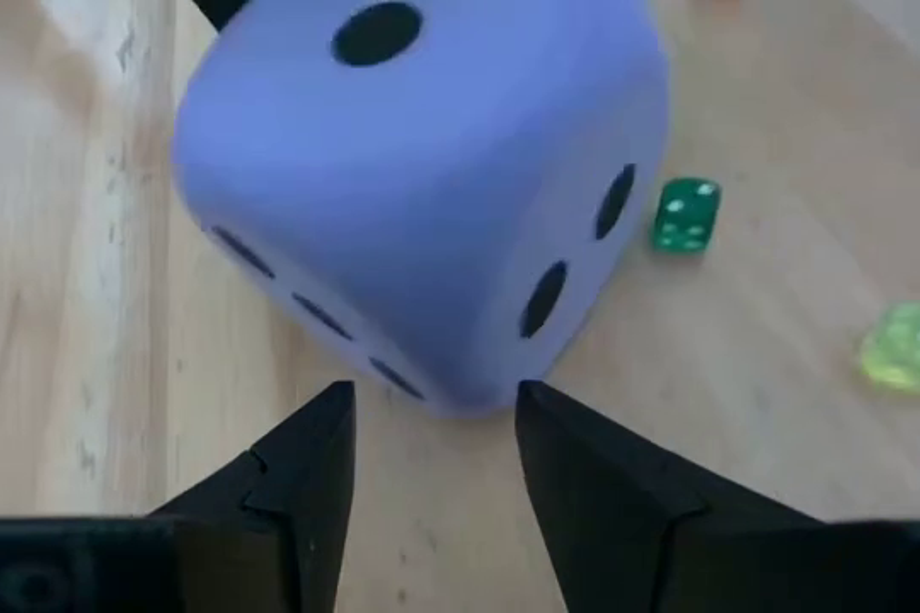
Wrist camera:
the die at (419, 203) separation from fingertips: 4.5 centimeters
